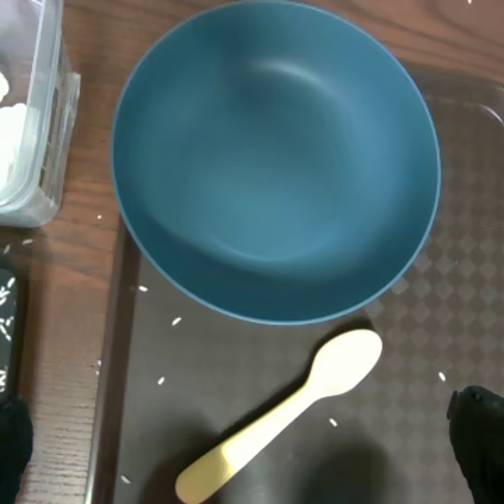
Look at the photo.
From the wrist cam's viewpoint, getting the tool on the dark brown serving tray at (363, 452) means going down.
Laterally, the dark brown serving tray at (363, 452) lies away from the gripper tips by 0.084 meters right.
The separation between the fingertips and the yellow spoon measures 0.224 meters.
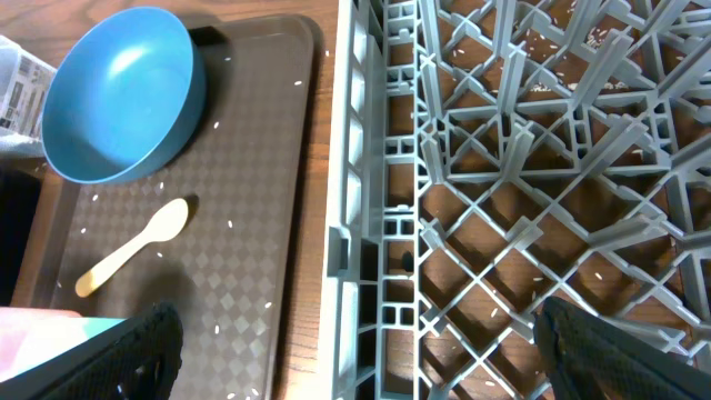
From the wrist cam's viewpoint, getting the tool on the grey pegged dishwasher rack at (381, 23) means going up.
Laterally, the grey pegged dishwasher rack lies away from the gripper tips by 0.025 meters right.
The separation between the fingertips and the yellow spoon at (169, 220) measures 0.324 meters.
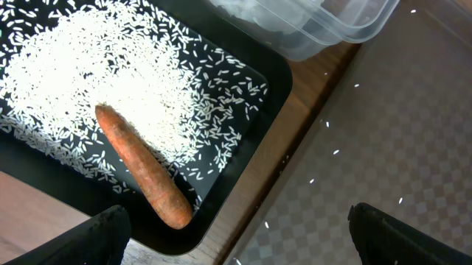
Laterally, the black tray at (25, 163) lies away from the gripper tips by 0.176 meters left.
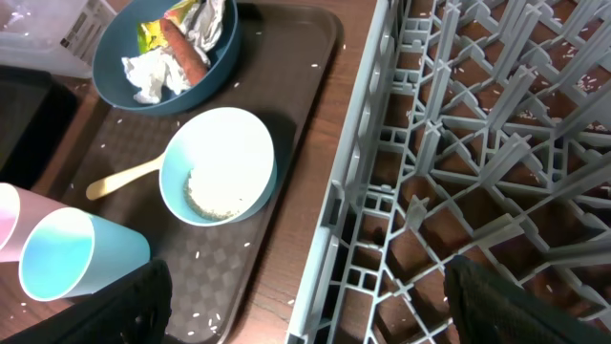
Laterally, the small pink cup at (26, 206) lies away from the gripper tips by 0.270 meters left.
